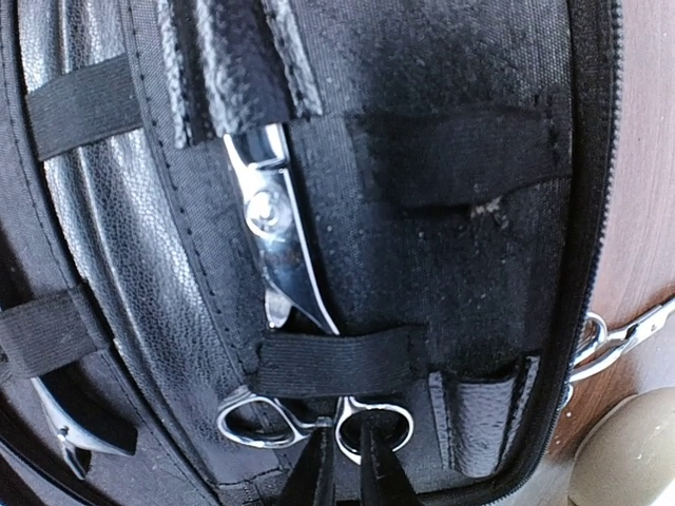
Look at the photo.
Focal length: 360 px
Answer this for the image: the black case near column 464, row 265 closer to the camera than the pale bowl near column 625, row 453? yes
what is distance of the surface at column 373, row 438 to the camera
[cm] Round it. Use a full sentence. The z-distance from the camera to the surface at column 373, row 438 is 8 centimetres.
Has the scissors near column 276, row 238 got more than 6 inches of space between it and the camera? no
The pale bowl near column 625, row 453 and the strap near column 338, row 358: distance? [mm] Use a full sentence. The actual distance between the pale bowl near column 625, row 453 and the strap near column 338, row 358 is close to 157 millimetres.
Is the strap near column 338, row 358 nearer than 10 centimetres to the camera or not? yes
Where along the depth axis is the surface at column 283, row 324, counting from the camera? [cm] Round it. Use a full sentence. The distance from the camera to the surface at column 283, row 324 is 8 centimetres.
